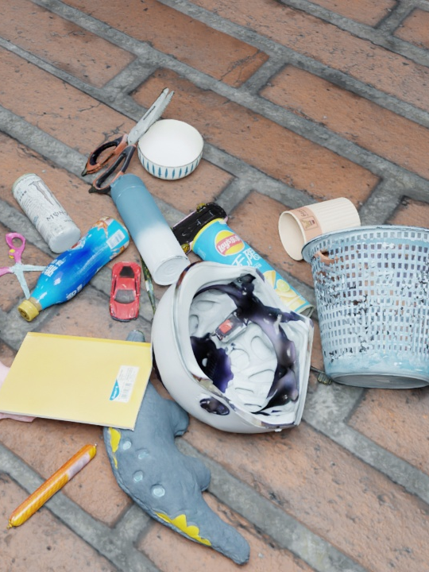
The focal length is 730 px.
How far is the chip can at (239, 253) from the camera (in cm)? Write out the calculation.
Edges: (209, 222), (308, 316)
Real span across the view: about 21.6 cm
Apparent span = sqrt((308 - 209)^2 + (316 - 222)^2) = 137 px
Distance from the camera = focal length * real span / apparent span = 730 * 21.6 / 137 = 115.1 cm
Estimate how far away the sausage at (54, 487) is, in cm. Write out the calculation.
Edges: (8, 527), (95, 445)
Real span across the view: about 16.3 cm
Apparent span = sqrt((95 - 8)^2 + (527 - 445)^2) = 120 px
Distance from the camera = focal length * real span / apparent span = 730 * 16.3 / 120 = 99.2 cm
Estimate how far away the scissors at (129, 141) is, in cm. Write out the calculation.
Edges: (169, 89), (88, 191)
Real span across the view: about 22.8 cm
Apparent span = sqrt((169 - 88)^2 + (191 - 89)^2) = 130 px
Distance from the camera = focal length * real span / apparent span = 730 * 22.8 / 130 = 128.0 cm
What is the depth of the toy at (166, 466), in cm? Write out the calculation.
Edges: (151, 383), (235, 563)
Real span across the view: about 26.8 cm
Apparent span = sqrt((235 - 151)^2 + (563 - 383)^2) = 199 px
Distance from the camera = focal length * real span / apparent span = 730 * 26.8 / 199 = 98.3 cm
